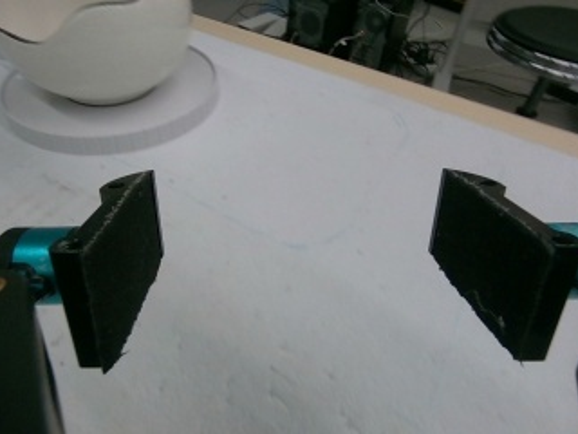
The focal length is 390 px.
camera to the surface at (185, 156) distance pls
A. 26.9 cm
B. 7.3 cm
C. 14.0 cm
A
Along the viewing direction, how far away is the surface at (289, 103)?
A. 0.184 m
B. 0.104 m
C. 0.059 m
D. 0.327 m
D
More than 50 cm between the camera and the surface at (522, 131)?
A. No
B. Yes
A
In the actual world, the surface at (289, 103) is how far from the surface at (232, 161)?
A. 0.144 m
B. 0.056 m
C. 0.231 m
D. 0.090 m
D
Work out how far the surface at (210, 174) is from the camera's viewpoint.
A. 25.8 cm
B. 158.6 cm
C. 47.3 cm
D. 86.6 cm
A
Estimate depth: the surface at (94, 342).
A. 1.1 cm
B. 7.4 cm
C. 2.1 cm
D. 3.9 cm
B
